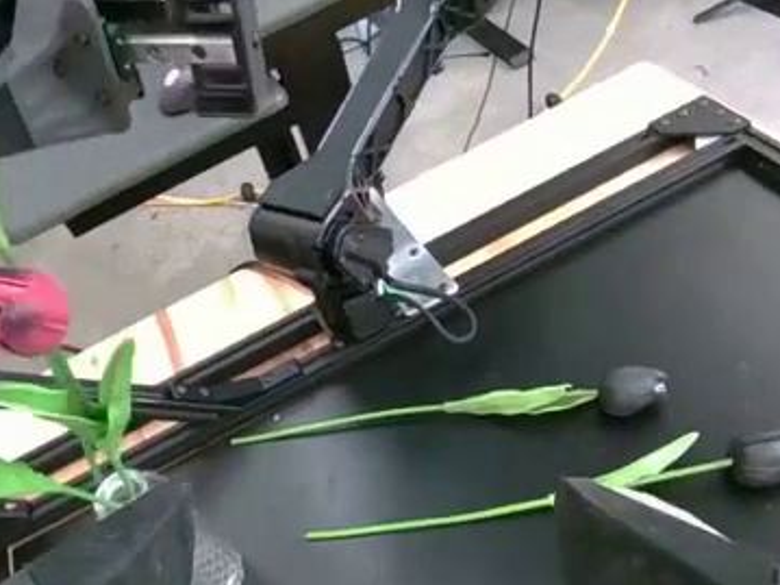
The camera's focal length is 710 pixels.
Input: need to line the fingers up with the pink flower at (x=16, y=307), which way, left or right?
Output: left
Input: How much does the wrist need to advance for the fingertips to be even with the pink flower at (x=16, y=307)?
Output: 0.158 m
